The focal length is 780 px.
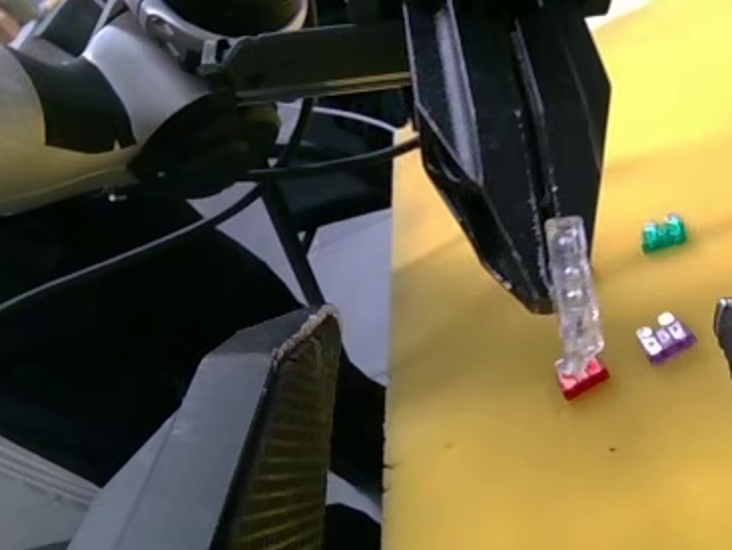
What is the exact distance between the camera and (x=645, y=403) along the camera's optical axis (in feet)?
0.886

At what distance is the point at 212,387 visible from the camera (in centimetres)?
7.7

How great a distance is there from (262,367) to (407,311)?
0.304 meters

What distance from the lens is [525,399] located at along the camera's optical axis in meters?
0.304

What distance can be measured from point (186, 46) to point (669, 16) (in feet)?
0.901

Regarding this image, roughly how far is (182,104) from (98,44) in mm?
43

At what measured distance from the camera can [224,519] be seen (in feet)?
0.208

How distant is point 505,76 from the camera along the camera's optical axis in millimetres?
135

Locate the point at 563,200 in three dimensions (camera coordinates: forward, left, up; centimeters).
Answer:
(11.7, -3.0, 1.2)

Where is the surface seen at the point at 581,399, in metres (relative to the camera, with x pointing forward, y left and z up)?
(0.287, -0.081, -0.047)

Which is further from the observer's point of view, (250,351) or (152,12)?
(152,12)

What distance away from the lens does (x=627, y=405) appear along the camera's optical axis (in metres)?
0.274

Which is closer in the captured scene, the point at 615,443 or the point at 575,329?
the point at 575,329

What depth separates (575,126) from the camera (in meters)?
0.127

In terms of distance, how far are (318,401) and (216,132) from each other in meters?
0.252

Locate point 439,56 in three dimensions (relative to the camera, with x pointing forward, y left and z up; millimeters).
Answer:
(144, -14, 41)

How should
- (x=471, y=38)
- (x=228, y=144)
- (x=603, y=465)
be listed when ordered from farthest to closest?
(x=228, y=144)
(x=603, y=465)
(x=471, y=38)

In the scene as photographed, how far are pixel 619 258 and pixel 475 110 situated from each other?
0.214 metres

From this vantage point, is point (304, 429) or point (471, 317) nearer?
point (304, 429)

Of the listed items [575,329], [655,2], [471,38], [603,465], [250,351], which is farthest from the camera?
[655,2]

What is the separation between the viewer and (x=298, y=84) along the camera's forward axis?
176mm

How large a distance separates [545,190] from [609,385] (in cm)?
18.4

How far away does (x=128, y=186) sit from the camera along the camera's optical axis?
35.0 centimetres
